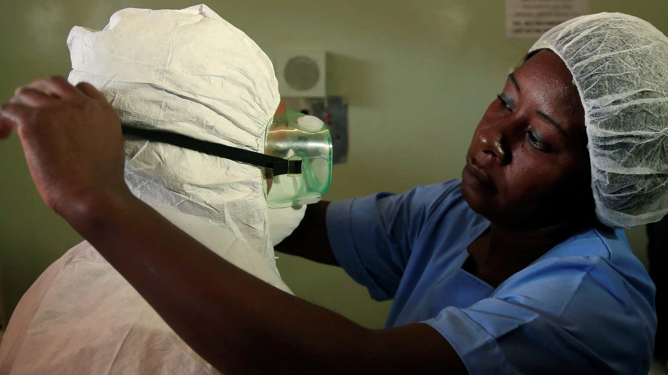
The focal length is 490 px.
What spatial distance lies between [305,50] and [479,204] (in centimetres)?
80

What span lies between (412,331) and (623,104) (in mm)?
441

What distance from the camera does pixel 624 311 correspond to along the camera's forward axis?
641mm

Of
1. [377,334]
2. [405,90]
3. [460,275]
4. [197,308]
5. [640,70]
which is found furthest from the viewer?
[405,90]

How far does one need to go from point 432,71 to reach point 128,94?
3.58 feet

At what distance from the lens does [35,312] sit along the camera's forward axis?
0.65 m

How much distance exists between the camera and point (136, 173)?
0.58 metres

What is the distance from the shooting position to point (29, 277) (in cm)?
129

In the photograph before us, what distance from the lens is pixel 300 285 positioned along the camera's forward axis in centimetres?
153

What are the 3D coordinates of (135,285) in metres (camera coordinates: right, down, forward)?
(-0.18, 0.09, 0.46)

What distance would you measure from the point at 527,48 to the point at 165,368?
1360mm

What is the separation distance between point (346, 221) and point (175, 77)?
0.54 meters

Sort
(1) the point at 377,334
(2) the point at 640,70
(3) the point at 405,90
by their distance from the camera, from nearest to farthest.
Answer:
1. (1) the point at 377,334
2. (2) the point at 640,70
3. (3) the point at 405,90

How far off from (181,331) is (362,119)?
1102mm

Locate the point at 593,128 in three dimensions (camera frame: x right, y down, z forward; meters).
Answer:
(0.37, -0.08, 0.71)

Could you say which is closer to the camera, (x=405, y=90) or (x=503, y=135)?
(x=503, y=135)

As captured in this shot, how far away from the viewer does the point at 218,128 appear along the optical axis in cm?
61

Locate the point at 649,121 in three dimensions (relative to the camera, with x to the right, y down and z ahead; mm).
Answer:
(445, -93, 695)

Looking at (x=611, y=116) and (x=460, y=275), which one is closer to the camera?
(x=611, y=116)

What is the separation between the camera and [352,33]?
1427mm

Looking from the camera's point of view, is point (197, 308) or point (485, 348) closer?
point (197, 308)

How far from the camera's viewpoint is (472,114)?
1.52m

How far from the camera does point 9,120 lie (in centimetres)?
47
